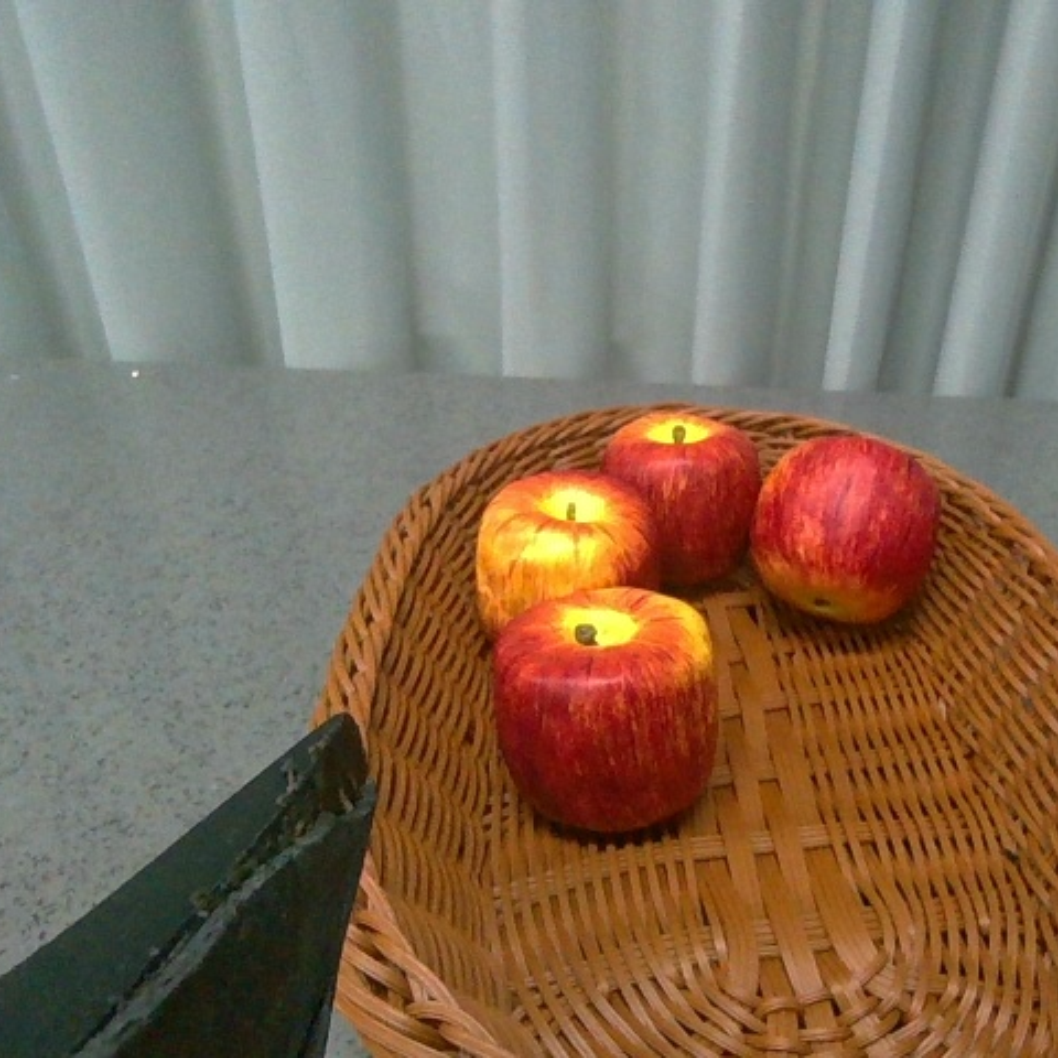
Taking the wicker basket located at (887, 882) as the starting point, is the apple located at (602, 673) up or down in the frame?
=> up
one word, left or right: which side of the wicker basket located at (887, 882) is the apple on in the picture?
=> left
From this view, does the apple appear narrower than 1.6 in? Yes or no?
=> no
